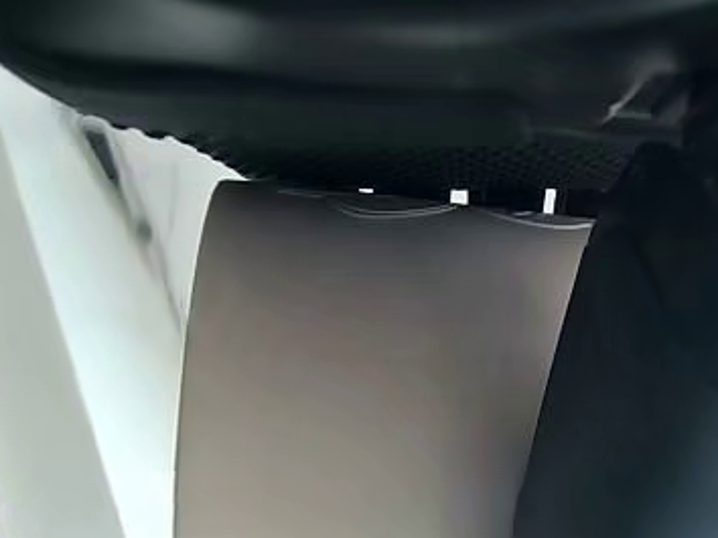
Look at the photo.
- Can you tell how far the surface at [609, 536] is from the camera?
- 6.0 cm.
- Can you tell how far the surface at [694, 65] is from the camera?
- 4.9 cm.
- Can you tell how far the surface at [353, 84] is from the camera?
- 5.6 cm.
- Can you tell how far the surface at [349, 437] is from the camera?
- 9.2 cm.
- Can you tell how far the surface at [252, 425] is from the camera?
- 9.4 cm.
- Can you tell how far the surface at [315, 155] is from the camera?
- 8.5 cm.
